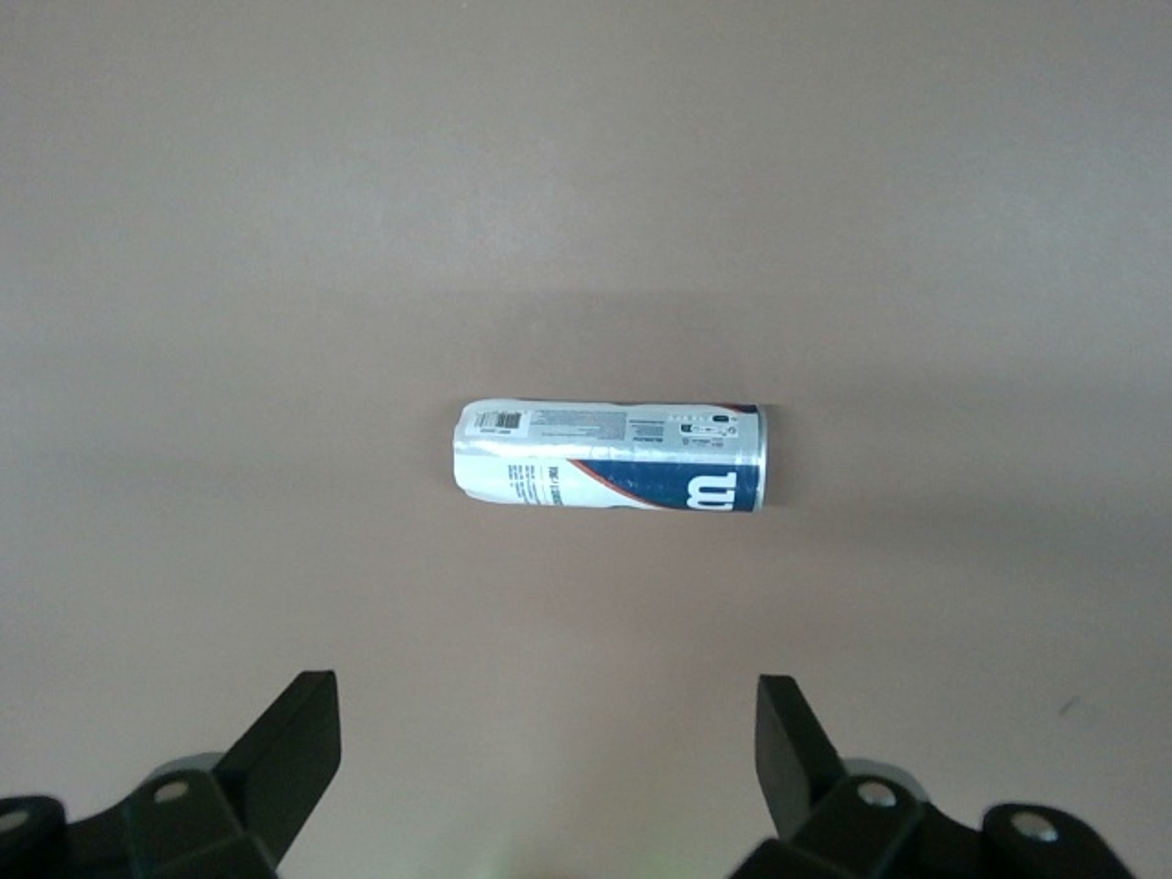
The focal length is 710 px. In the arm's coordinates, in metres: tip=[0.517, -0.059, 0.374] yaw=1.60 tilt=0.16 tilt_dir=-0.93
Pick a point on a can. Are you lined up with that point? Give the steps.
Can: pixel (645, 456)
Where the gripper would land: (637, 458)
Offset right in the image ≈ 0.005 m
Offset up in the image ≈ 0.001 m
Image right, in the arm's axes = (cos(yaw), sin(yaw)) = (cos(1.60), sin(1.60)) = (-0.029, 1.000)
Image up, in the arm's axes = (-sin(yaw), cos(yaw)) = (-1.000, -0.029)
Move = offset right · image right + offset up · image up = 0.005 · (-0.029, 1.000) + 0.001 · (-1.000, -0.029) = (-0.001, 0.005) m
Goal = tip + move = (0.517, -0.059) + (-0.001, 0.005) = (0.516, -0.054) m
Length of the move = √((-0.001)² + 0.005²) = 0.005 m
Lined up (within 0.02 m)? 0.005 < 0.02, so yes
